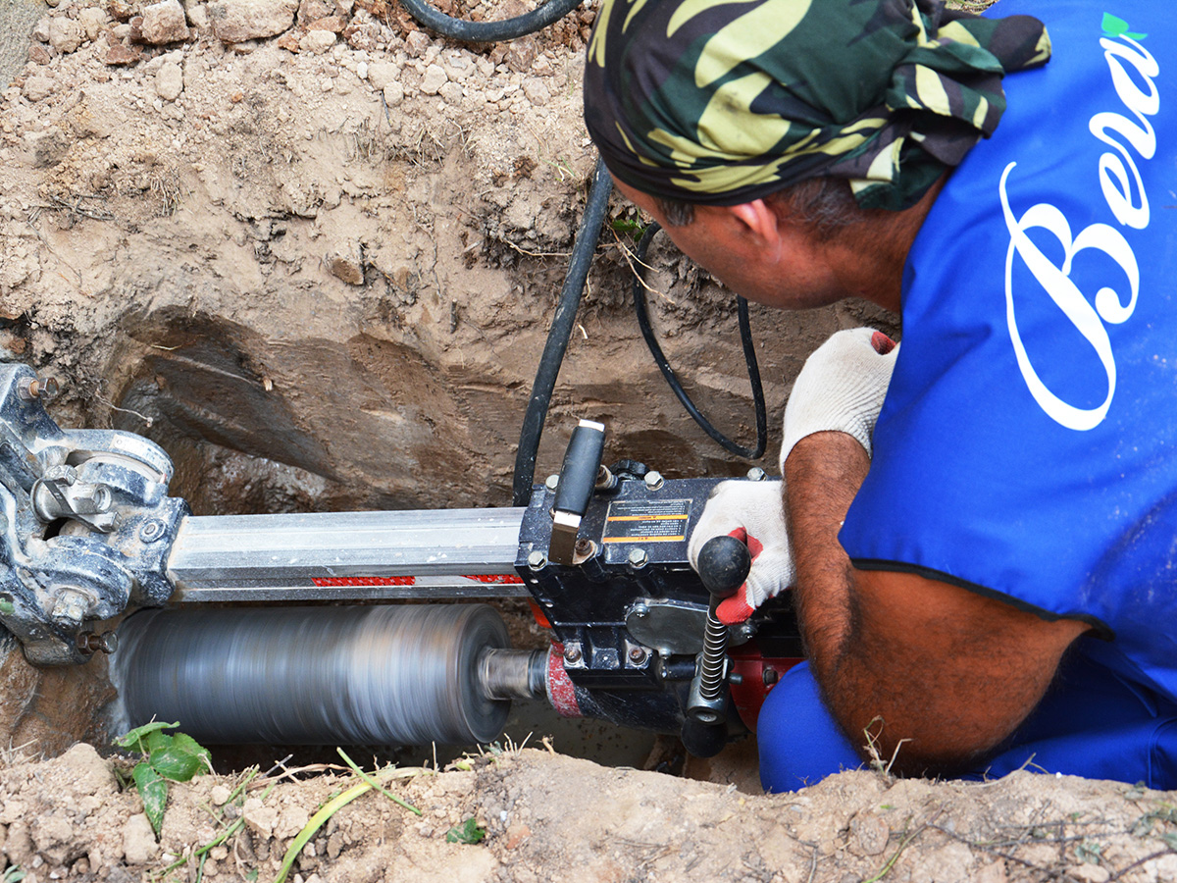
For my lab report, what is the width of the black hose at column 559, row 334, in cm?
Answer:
2.2 centimeters
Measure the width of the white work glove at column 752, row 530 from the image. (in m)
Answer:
0.111 meters
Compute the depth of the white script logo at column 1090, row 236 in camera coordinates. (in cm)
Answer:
84.8 centimeters
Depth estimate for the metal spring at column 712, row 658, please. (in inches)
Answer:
42.4 inches
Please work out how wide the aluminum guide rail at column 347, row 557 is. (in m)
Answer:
0.080 meters
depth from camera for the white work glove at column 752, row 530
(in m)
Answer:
1.088 meters
